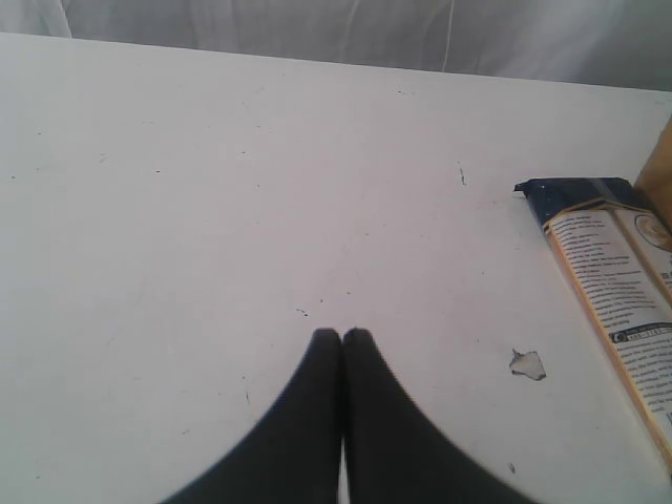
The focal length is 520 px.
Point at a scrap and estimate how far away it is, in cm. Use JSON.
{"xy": [526, 365], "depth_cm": 31.0}
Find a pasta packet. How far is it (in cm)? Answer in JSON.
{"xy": [618, 293], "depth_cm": 33.7}
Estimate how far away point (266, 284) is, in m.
0.350
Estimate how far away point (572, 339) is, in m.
0.330
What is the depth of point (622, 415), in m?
0.288
